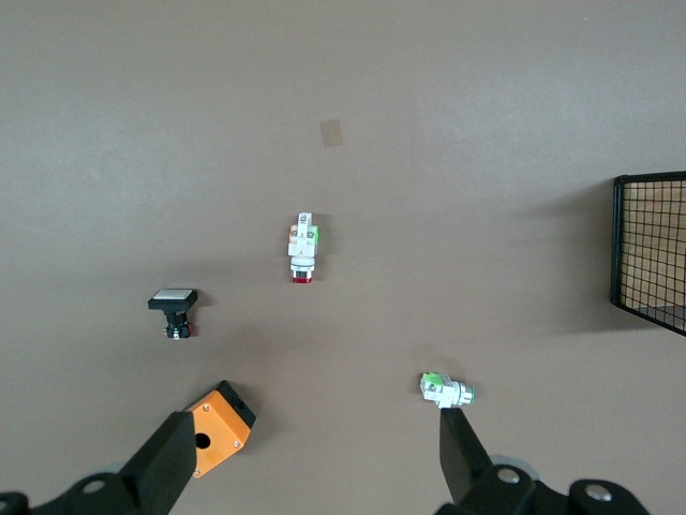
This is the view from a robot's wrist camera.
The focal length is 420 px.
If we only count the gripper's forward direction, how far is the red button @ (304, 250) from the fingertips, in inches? 12.6 inches or so.
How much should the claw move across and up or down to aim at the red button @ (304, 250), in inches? About 1.5 inches to the left and 1.9 inches up.
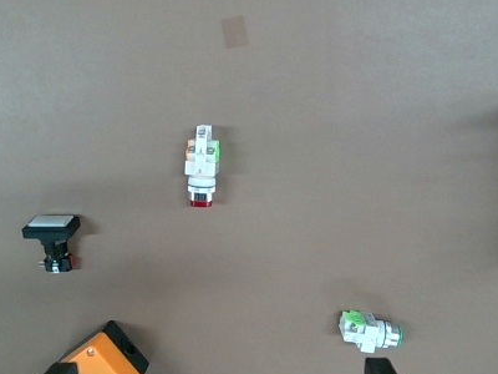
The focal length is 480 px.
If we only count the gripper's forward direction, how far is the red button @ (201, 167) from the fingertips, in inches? 12.6 inches or so.
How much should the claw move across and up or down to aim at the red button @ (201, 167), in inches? About 1.7 inches to the left and 2.2 inches up.
